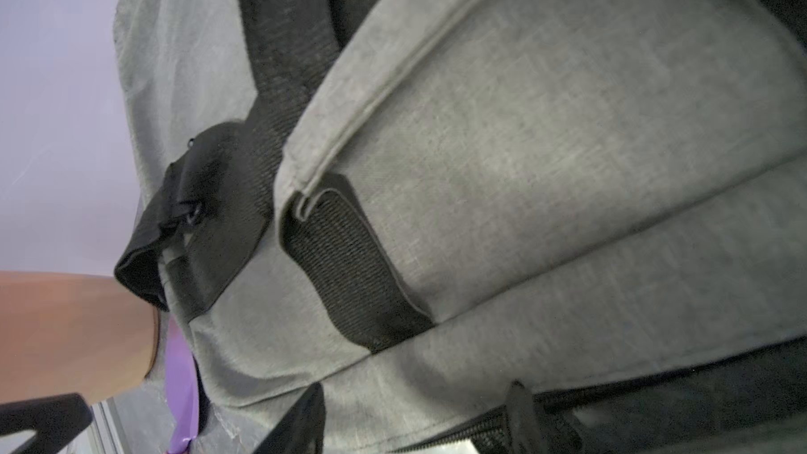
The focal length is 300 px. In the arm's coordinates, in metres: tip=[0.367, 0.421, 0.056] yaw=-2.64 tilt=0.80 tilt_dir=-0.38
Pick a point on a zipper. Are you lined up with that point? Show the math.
Zipper: pixel (445, 439)
Spot straight below the gripper: (423, 398)
Error right in the picture ≈ 0.005 m
Error up in the picture ≈ -0.014 m
Picture right, in the arm's axes = (cos(yaw), sin(yaw)) = (cos(-2.64), sin(-2.64)) = (-0.877, -0.481)
Picture up, in the arm's axes = (-sin(yaw), cos(yaw)) = (0.481, -0.877)
Move = error right × picture right + error up × picture up = 0.005 × (-0.877, -0.481) + (-0.014) × (0.481, -0.877) = (-0.011, 0.010) m
New position = tip + move = (0.367, 0.421) + (-0.011, 0.010) = (0.356, 0.431) m
Length of the move = √((-0.011)² + 0.010²) = 0.015 m
Lined up (within 0.02 m)? 0.015 < 0.02, so yes
